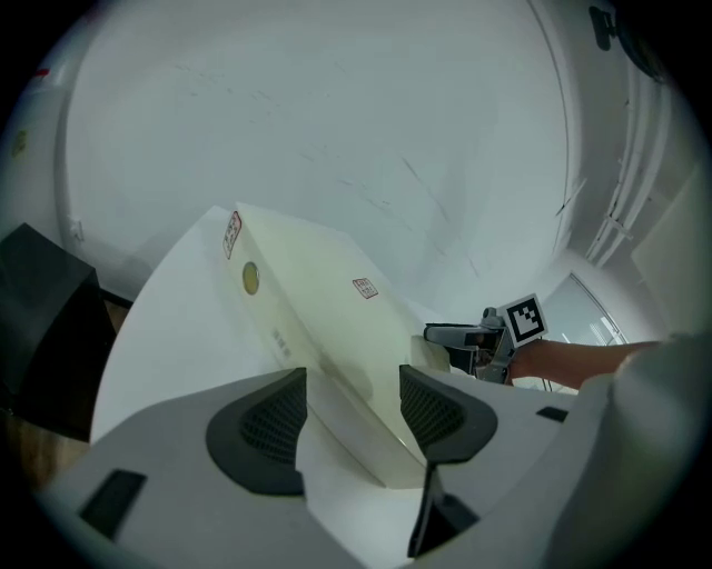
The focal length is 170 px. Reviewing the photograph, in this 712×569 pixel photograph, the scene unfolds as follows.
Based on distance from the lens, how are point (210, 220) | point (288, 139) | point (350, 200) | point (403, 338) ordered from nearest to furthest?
point (403, 338)
point (210, 220)
point (288, 139)
point (350, 200)

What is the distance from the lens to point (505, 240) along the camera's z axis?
83.5cm

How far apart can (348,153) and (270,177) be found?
216mm

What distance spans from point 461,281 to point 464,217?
491mm

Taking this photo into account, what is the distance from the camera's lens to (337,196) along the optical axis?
460 millimetres

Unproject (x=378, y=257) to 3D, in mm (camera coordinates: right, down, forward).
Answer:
(90, -112, 660)

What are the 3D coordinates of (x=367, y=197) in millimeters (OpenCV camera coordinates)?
(35, -274, 486)

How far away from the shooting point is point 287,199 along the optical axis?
42.4 centimetres

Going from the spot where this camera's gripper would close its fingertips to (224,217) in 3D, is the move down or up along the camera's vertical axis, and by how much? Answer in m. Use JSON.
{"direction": "up", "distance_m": 0.165}

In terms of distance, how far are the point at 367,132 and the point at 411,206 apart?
0.914ft

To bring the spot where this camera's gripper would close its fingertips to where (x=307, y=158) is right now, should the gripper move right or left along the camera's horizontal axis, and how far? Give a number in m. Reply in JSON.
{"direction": "left", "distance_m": 0.134}

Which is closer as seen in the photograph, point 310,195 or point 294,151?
point 294,151

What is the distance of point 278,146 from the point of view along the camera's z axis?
32.4cm

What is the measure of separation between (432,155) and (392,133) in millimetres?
155

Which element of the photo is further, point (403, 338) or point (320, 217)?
point (320, 217)

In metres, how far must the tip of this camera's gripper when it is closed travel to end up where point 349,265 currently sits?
0.11

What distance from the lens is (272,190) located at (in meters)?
0.39

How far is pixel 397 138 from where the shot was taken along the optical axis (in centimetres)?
37.8

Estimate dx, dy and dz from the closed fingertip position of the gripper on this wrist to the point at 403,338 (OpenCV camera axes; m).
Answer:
(0.040, 0.001, 0.053)

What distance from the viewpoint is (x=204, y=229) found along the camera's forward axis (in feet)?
0.60

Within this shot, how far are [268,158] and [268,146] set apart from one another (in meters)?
0.03

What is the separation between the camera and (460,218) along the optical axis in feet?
2.07

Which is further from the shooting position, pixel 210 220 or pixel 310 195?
pixel 310 195

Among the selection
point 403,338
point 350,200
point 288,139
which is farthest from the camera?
point 350,200

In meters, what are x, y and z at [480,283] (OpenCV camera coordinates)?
(0.926, -0.011, 1.095)

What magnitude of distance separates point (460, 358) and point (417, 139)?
572mm

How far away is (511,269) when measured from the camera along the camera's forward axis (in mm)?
1128
